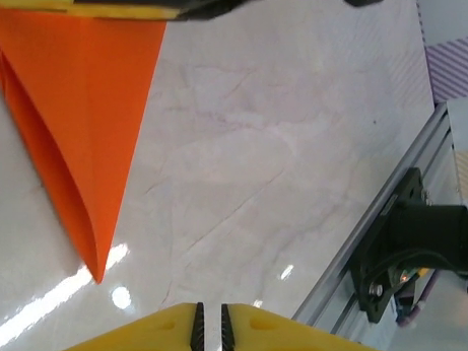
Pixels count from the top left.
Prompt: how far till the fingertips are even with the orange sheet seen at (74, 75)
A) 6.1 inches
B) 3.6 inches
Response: B

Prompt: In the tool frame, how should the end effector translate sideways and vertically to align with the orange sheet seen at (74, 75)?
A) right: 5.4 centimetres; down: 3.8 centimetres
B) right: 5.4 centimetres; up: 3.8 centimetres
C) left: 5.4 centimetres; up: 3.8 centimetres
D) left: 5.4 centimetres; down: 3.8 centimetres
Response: C

